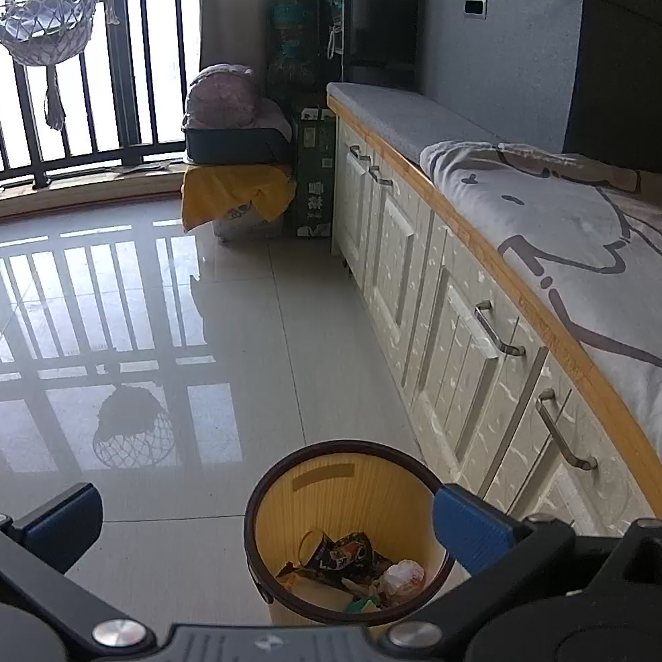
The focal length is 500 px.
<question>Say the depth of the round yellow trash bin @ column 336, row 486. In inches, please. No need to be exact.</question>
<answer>~26in</answer>
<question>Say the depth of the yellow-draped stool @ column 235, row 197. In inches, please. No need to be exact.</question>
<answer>~57in</answer>
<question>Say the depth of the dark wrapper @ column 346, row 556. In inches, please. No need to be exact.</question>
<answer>~27in</answer>
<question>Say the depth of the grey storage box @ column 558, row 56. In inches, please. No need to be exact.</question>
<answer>~23in</answer>
